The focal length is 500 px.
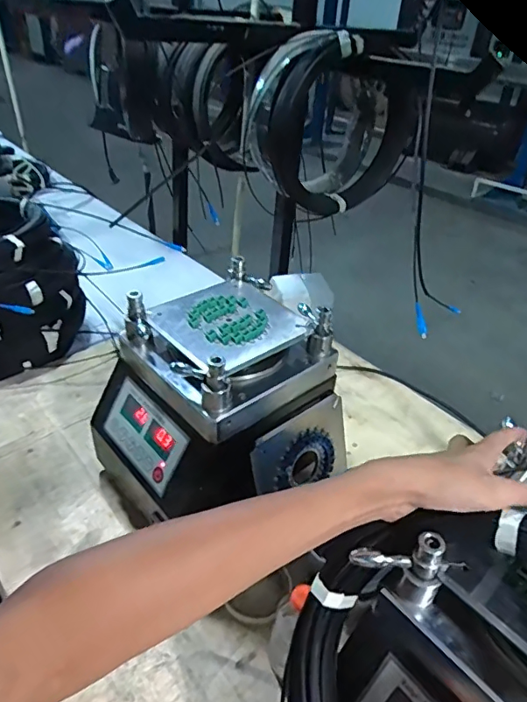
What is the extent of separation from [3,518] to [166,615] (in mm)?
501

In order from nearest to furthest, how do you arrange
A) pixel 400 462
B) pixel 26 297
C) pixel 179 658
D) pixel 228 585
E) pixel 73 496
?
1. pixel 228 585
2. pixel 400 462
3. pixel 179 658
4. pixel 73 496
5. pixel 26 297

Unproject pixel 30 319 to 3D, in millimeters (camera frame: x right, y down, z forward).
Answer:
(-428, -57, 919)

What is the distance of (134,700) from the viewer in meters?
0.545

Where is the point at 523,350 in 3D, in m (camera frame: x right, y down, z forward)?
(1.183, -0.002, 2.282)

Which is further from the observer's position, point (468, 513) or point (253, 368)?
point (253, 368)

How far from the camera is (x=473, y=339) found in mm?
2449

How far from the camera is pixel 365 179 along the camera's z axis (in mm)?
1078

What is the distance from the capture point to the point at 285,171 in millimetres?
970

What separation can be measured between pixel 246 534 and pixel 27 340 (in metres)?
0.751

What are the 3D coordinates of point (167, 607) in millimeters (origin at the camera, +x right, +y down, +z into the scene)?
(-62, 165, 322)

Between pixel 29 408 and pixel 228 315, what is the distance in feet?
1.551

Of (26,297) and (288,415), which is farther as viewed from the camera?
(26,297)

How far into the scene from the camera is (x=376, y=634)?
434 millimetres

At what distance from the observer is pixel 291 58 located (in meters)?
0.881

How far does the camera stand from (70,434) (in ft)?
2.803

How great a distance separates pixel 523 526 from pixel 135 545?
0.271 metres

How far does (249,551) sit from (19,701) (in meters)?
0.151

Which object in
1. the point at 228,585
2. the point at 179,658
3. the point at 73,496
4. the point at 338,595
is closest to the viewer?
the point at 228,585

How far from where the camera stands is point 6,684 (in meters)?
0.261

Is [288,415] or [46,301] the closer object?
[288,415]

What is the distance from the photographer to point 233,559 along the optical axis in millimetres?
335

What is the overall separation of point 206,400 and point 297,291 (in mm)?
546
